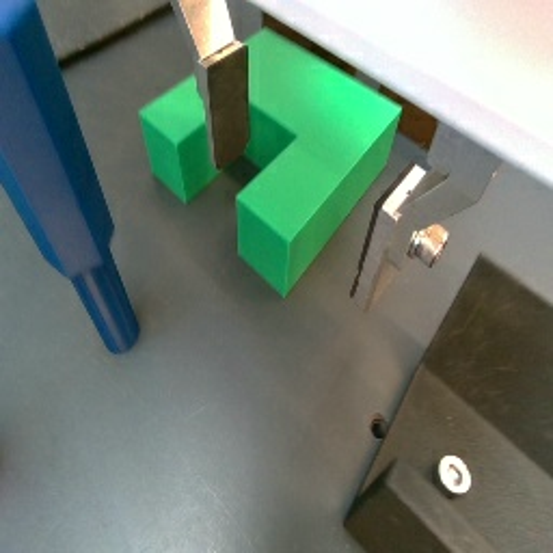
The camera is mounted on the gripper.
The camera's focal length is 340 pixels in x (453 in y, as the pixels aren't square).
the depth at the spot at pixel (68,189)? No need to be exact.

89 mm

What distance is the dark fixture seen at (476,411) from the camera at? No need to be exact.

130 mm

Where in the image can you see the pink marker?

Can't see any pink marker

